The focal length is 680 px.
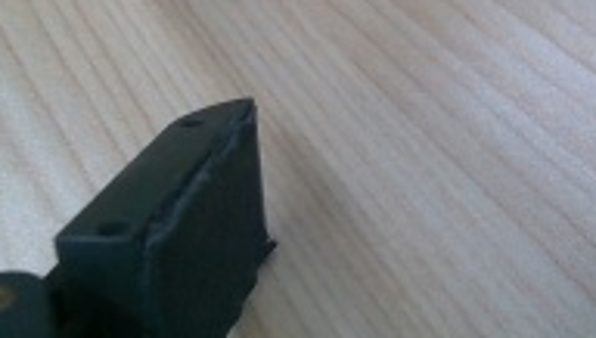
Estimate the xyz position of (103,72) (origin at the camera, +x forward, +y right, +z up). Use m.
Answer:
(0.127, -0.033, 0.017)

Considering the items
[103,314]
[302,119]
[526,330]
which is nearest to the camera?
[103,314]

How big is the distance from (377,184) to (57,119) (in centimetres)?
5.6

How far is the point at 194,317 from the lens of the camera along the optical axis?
7.3cm

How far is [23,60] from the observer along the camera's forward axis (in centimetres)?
13.1

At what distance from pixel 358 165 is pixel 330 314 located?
2.4 centimetres

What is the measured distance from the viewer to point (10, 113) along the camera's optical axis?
0.415 ft

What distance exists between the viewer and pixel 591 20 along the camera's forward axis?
4.43 inches

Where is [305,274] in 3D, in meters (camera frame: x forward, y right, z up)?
(0.105, 0.002, -0.016)

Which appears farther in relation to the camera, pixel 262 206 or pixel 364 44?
pixel 364 44

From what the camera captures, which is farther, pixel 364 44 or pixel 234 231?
pixel 364 44

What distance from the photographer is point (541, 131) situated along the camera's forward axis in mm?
106

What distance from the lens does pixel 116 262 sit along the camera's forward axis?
6.5 cm

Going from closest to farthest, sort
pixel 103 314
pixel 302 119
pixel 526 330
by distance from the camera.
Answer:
pixel 103 314 → pixel 526 330 → pixel 302 119

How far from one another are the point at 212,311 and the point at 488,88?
2.37 inches

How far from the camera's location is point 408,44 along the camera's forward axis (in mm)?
117

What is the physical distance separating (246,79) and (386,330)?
1.94 inches

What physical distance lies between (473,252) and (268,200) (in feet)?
0.11

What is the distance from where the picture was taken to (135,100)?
0.404 feet

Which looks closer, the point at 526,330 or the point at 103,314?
the point at 103,314

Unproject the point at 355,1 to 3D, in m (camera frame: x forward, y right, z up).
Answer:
(0.123, 0.011, 0.031)

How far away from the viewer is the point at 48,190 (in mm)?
119

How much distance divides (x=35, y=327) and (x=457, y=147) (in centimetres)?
6.8
